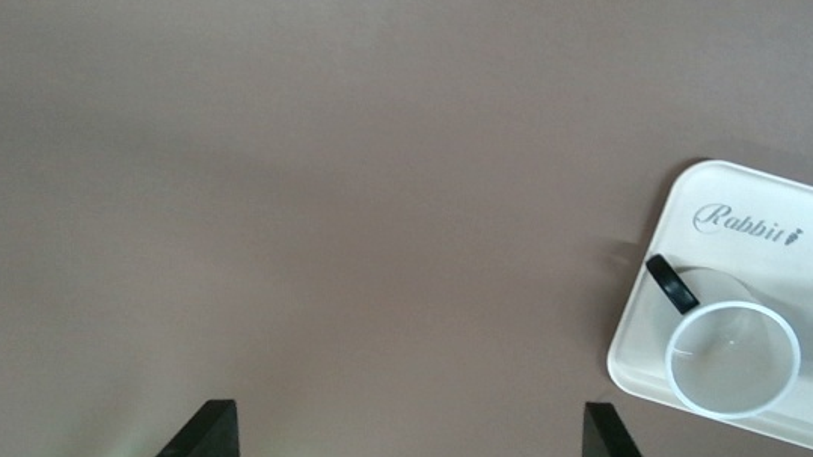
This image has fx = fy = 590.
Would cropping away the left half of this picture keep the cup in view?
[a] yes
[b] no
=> [a] yes
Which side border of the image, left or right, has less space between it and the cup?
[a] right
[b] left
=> [a] right
